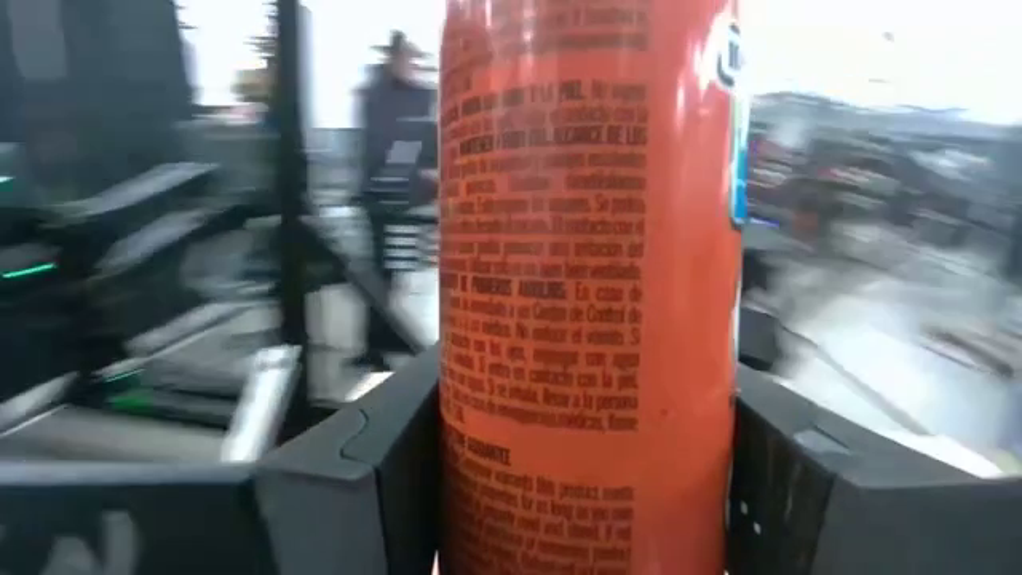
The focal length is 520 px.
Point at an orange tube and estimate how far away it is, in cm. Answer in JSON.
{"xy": [594, 111], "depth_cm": 6.3}
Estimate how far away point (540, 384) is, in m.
0.066
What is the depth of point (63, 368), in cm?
53.0
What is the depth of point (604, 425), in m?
0.065
